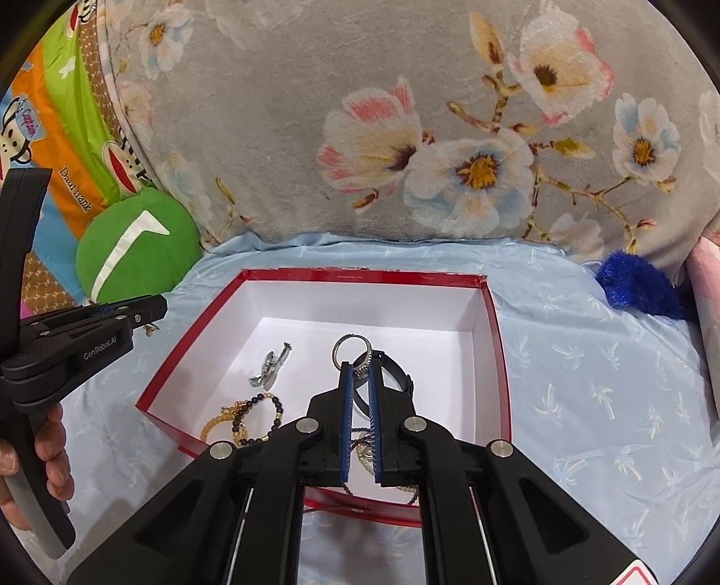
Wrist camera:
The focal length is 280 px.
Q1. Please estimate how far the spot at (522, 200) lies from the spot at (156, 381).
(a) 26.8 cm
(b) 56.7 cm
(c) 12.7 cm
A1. (b)

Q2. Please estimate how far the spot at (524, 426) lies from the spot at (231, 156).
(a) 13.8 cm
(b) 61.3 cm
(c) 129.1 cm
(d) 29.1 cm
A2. (b)

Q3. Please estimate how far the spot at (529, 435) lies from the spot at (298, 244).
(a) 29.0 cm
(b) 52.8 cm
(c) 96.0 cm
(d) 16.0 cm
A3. (b)

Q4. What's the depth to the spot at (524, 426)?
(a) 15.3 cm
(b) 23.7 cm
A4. (b)

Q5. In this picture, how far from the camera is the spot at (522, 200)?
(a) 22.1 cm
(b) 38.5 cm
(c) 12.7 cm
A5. (b)

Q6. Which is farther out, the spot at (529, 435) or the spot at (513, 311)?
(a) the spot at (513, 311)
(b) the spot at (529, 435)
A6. (a)

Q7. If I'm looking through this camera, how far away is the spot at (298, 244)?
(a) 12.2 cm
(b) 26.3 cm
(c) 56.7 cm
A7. (c)

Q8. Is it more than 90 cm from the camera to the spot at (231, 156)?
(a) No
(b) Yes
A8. (a)

